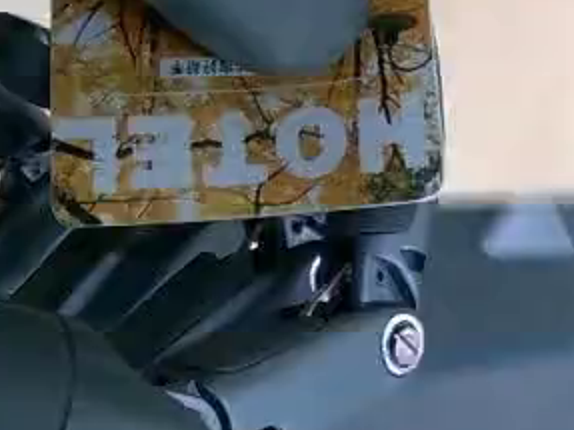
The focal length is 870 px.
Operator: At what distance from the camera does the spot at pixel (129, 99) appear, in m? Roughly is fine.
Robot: About 0.11 meters
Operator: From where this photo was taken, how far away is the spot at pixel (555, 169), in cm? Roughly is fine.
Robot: About 36 centimeters
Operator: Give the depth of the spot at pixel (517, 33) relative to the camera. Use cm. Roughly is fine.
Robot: About 29 centimeters
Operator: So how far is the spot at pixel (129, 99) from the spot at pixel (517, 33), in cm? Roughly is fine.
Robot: About 21 centimeters
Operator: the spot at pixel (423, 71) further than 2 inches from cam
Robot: Yep
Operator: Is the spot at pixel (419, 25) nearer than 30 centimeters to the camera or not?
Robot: Yep
